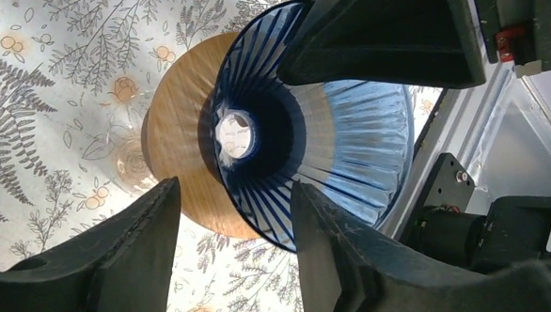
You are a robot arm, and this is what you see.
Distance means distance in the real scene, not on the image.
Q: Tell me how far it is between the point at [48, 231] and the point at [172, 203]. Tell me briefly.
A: It comes to 19 centimetres.
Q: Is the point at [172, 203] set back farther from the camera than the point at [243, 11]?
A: no
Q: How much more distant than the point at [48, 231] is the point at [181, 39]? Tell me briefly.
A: 6 centimetres farther.
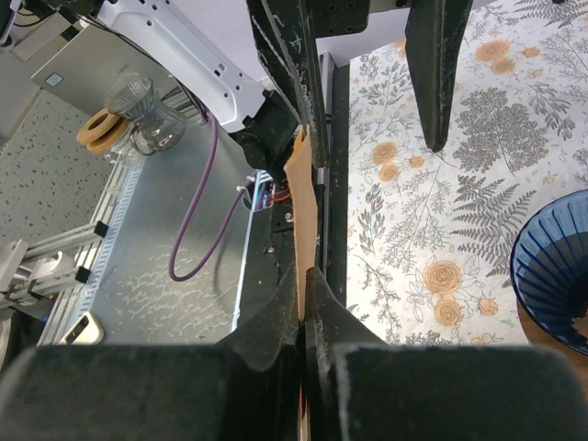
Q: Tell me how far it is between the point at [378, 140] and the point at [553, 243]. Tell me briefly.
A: It comes to 39 centimetres.
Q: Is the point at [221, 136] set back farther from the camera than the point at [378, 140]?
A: yes
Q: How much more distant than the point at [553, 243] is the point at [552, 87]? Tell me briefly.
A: 26 centimetres farther.
